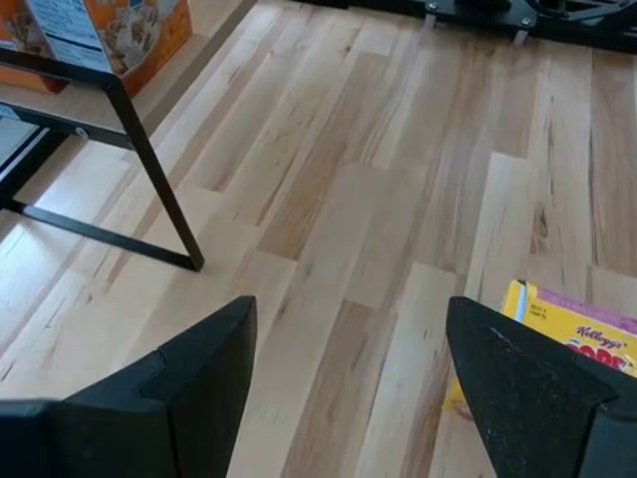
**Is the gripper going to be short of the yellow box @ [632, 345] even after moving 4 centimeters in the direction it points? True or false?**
True

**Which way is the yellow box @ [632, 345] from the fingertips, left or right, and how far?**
Right by 0.124 meters

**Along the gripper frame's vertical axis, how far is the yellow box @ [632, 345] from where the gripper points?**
Down by 0.048 meters

